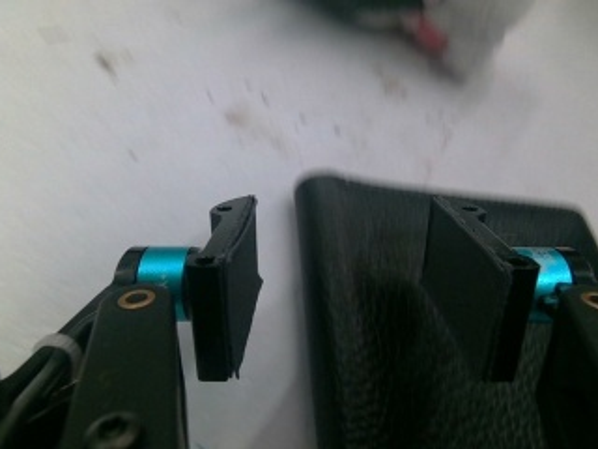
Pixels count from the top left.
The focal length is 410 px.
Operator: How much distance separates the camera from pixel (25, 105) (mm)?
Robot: Approx. 129 mm
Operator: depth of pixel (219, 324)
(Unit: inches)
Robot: Approx. 2.9 in
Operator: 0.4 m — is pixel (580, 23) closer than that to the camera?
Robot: Yes
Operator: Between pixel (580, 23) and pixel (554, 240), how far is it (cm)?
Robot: Approx. 22.2 cm
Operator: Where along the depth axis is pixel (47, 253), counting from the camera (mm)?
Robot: Approx. 107 mm
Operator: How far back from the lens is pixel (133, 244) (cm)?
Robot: Approx. 11.5 cm
